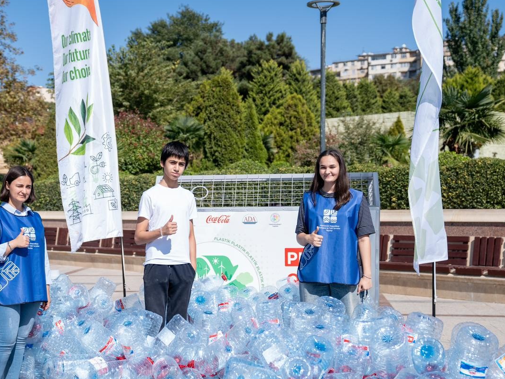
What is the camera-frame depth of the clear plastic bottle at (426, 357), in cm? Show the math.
Opposite edges: (428, 337), (428, 372)
Actual size parallel to the image plane ≈ 21.7 cm
Apparent size = 372 − 337 = 35 px
Focal length ≈ 580 px
Distance = focal length × actual size ÷ apparent size = 580 × 21.7 ÷ 35 = 359.6 cm
